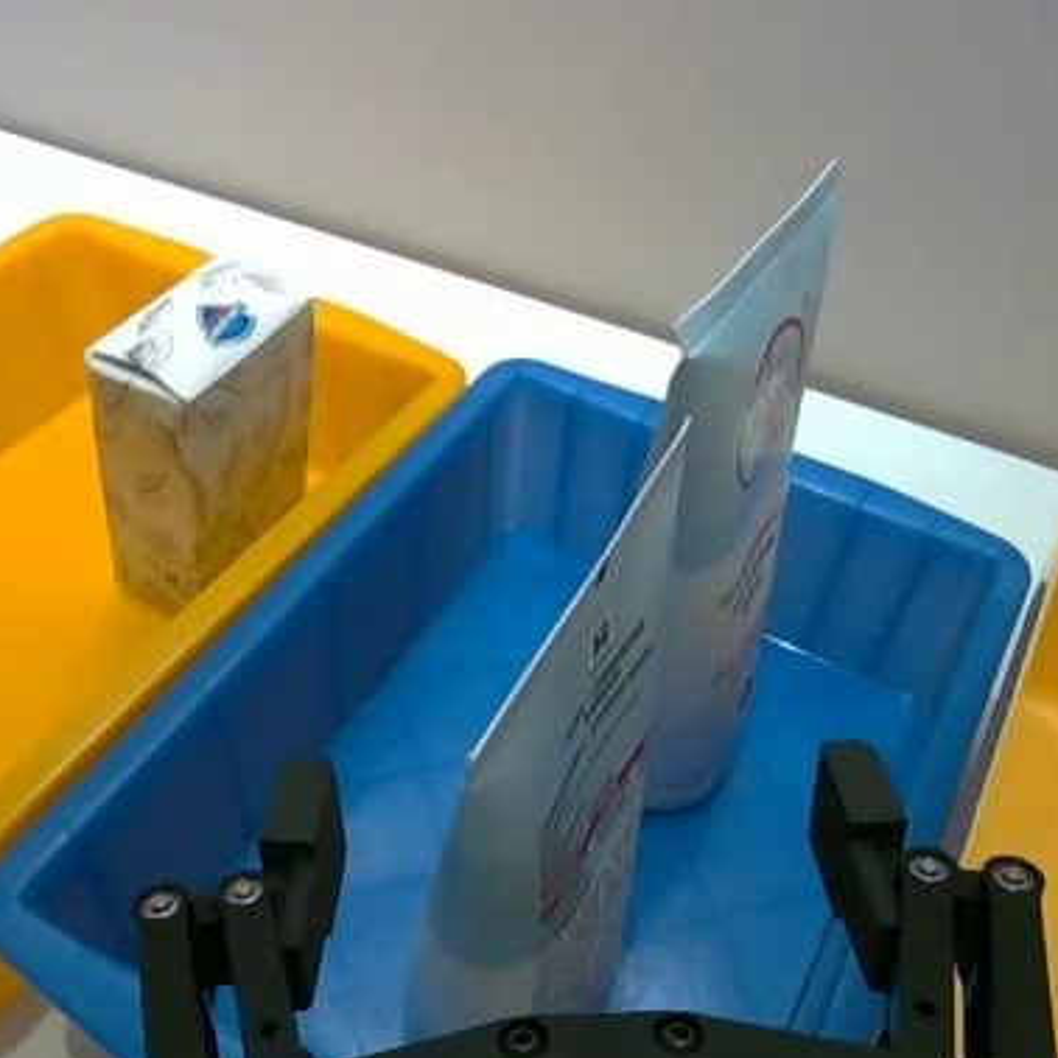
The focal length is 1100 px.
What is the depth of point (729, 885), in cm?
33.0
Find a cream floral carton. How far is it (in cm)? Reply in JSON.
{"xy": [200, 421], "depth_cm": 29.6}
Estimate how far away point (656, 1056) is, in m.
0.118
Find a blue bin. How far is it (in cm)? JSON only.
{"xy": [200, 759], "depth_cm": 27.3}
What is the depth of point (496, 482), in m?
0.392
